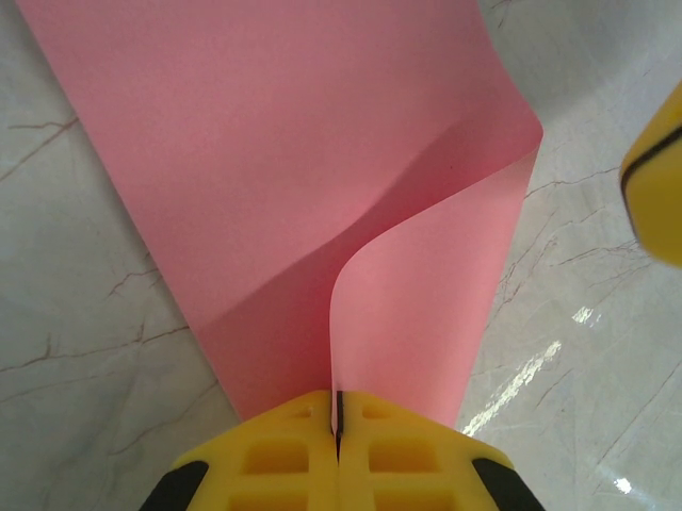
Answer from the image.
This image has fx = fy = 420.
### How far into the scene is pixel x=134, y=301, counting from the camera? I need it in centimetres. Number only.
7.7

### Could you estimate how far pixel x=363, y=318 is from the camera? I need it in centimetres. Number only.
9.5

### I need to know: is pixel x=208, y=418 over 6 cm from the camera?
Yes

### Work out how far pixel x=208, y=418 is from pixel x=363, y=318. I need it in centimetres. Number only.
3.9

